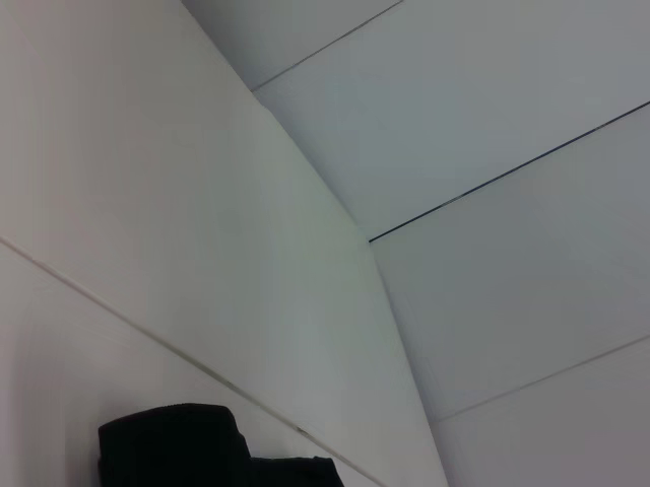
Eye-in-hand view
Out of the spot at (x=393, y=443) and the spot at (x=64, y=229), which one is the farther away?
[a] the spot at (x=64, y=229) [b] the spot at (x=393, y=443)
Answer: [b]
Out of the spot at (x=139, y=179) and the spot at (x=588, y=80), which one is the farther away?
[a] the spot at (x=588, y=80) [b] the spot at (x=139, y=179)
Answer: [a]
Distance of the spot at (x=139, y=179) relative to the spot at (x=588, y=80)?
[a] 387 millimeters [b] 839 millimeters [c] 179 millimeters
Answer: [b]
